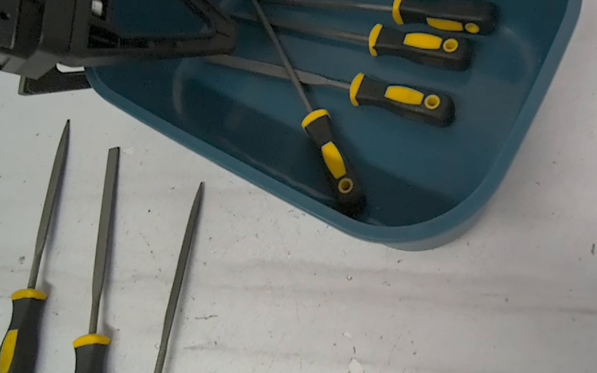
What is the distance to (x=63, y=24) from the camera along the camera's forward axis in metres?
0.21

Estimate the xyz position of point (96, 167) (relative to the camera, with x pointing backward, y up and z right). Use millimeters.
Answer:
(-347, 12, -129)

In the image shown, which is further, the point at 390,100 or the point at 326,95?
the point at 326,95

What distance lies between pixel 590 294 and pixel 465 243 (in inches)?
2.48

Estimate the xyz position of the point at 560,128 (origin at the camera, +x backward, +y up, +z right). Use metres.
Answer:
(-0.230, 0.029, 0.141)

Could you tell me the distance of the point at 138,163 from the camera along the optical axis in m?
0.34

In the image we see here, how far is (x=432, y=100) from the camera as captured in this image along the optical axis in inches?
9.76

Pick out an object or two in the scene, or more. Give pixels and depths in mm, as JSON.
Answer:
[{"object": "slanted file", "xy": [306, 106], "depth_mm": 294}]

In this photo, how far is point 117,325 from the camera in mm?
296

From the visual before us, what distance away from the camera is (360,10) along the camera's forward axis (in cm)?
30.0

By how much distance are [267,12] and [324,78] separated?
2.79 inches

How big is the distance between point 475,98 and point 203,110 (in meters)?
0.17

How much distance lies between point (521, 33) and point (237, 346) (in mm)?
225

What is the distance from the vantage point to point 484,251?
225 millimetres

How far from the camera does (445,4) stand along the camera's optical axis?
260 mm

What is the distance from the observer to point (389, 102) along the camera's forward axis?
0.26m

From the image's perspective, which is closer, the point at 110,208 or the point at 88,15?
the point at 88,15

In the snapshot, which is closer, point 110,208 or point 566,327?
point 566,327
